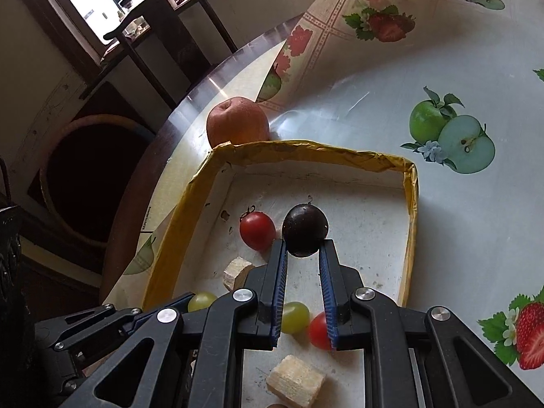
Can you tell me if the dark plum at pixel x=305, y=228 is too wide for a gripper that opens to 0.04 m? Format: JSON Answer: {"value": false}
Which way must the chair at pixel x=164, y=20 move to reach the tray at pixel x=318, y=149, left or right? Format: JSON Answer: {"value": "right"}
Where is the dark plum at pixel x=305, y=228 relative to the chair at pixel x=164, y=20 in the image, left or right? Format: JSON Answer: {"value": "right"}
Does sliding the chair at pixel x=164, y=20 across to the dark plum at pixel x=305, y=228 bring it closer to the camera or take it farther from the camera? Format: JSON Answer: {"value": "closer"}
The chair at pixel x=164, y=20 doesn't move, so does the tray at pixel x=318, y=149 have to travel farther from the camera or closer to the camera to get to it? Format: JSON Answer: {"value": "farther"}
which way does the dark plum at pixel x=305, y=228 move in the image to get to the chair at pixel x=164, y=20, up or down? Format: JSON Answer: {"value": "up"}
If the robot picked up the tray at pixel x=318, y=149, which way would it have to carry it in the image to reach the dark plum at pixel x=305, y=228, down or up? Format: JSON Answer: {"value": "down"}
